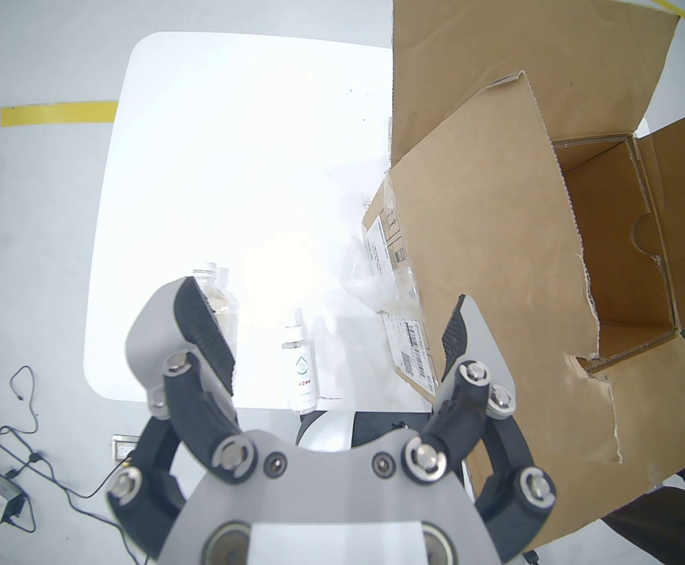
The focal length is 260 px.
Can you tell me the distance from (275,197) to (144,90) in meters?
0.282

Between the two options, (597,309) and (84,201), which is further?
(84,201)

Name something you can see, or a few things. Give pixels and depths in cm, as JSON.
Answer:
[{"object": "table", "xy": [213, 160], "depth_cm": 38.4}]

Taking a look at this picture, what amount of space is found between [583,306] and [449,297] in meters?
0.084

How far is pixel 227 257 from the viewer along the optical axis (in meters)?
0.377

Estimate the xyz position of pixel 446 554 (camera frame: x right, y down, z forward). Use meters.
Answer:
(0.023, 0.054, 0.046)

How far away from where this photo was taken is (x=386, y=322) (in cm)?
37.2

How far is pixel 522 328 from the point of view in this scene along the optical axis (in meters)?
0.156

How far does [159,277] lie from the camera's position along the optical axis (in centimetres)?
36.8

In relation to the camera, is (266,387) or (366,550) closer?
(366,550)

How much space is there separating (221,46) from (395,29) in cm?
39.0

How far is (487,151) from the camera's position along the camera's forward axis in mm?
160

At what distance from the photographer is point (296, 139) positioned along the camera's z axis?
0.395m

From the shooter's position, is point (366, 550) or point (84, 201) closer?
point (366, 550)

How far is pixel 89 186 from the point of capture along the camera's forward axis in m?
0.949

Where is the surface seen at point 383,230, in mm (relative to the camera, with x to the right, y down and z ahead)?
(58, -62, 290)

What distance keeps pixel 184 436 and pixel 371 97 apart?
1.634 feet

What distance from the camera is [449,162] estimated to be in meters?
0.186
